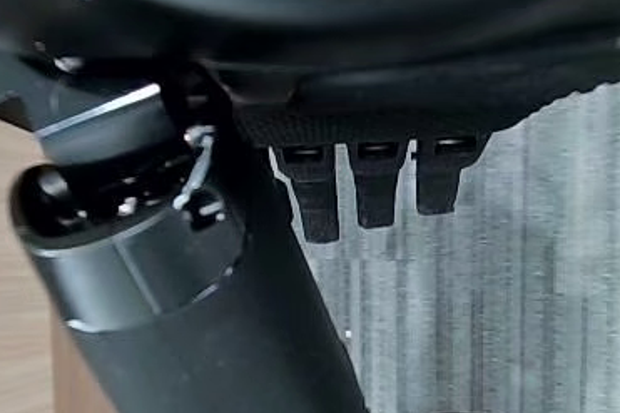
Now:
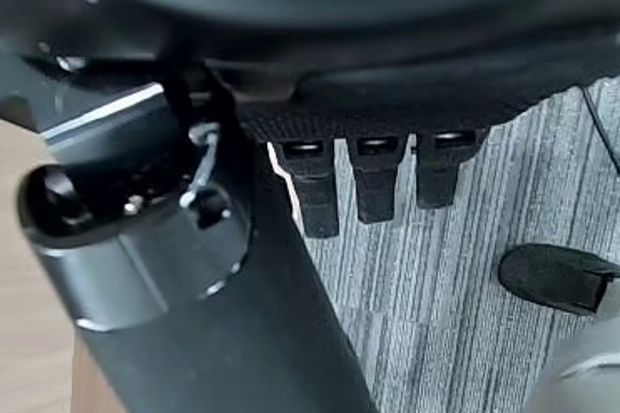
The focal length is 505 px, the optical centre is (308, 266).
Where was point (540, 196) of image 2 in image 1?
hidden
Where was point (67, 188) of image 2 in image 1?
on the gripper
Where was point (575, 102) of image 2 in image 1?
hidden
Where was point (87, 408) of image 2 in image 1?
[70, 412]
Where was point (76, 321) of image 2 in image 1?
on the gripper
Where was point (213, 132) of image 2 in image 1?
on the gripper
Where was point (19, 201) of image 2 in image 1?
on the gripper
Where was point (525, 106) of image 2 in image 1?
on the gripper
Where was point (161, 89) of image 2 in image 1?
on the gripper
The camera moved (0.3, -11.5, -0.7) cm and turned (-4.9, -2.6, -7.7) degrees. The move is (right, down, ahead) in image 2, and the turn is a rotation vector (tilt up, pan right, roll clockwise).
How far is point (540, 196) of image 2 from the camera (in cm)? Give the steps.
Match in image 1: hidden, so can't triangulate
Depth ≈ 56.6 cm
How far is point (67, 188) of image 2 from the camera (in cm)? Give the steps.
Match in image 1: it moves with the camera, so can't triangulate
Depth ≈ 6.5 cm
